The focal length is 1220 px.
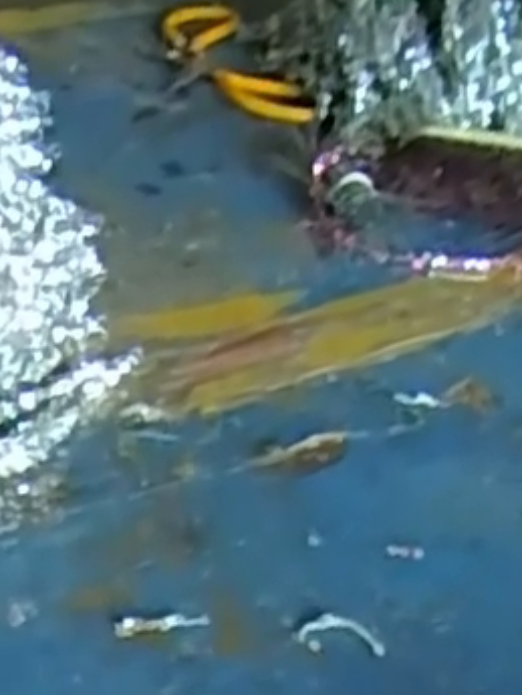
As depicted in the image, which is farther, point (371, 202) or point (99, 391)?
point (371, 202)

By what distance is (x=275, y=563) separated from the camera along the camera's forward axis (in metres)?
0.475

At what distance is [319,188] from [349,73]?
0.117 meters

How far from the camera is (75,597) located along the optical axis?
448 mm

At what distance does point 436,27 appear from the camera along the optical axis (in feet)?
2.642

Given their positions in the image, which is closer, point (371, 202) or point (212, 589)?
point (212, 589)

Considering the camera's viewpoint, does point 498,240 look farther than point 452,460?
Yes

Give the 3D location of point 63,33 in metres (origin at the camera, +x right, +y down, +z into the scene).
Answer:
(-0.150, -0.238, 0.932)

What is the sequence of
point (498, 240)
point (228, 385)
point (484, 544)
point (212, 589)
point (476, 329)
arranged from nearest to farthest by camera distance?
point (212, 589) → point (484, 544) → point (228, 385) → point (476, 329) → point (498, 240)

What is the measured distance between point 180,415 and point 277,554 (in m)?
0.101

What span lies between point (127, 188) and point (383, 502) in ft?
0.949

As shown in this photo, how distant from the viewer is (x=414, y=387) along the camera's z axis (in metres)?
0.596

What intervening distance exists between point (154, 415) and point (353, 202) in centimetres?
22.0

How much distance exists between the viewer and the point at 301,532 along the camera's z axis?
0.495m

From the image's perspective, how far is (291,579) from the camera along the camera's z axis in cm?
46.9

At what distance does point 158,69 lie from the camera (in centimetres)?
87.1

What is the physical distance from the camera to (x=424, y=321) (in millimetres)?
652

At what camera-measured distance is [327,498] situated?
0.520 metres

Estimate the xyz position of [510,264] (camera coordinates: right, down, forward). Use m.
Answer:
(0.136, -0.045, 0.702)

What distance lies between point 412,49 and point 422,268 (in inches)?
6.88

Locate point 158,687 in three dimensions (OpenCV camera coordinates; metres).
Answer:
(-0.036, 0.119, 0.421)

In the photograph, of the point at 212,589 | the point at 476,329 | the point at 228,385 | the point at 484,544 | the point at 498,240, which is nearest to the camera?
the point at 212,589

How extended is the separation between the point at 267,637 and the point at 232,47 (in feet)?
1.834
